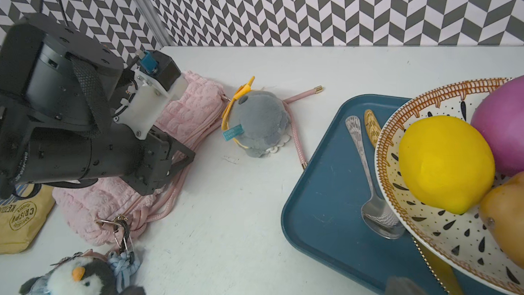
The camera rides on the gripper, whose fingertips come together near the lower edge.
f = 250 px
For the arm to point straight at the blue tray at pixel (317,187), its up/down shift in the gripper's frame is 0.076 meters down.
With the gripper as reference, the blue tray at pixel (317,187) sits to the right.
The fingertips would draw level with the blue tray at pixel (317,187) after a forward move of 0.171 meters.
